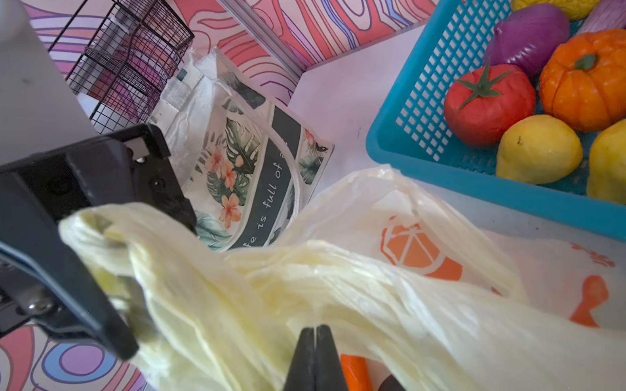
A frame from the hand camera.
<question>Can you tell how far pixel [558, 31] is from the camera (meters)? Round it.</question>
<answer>0.24 meters</answer>
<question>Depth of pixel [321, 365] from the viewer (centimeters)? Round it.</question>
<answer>7 centimeters</answer>
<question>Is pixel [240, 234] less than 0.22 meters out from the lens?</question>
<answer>no</answer>
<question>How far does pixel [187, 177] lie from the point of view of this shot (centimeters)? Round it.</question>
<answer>28 centimeters</answer>
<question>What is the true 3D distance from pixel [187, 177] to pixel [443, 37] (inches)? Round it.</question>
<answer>12 inches</answer>
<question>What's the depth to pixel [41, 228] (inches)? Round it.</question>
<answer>3 inches</answer>
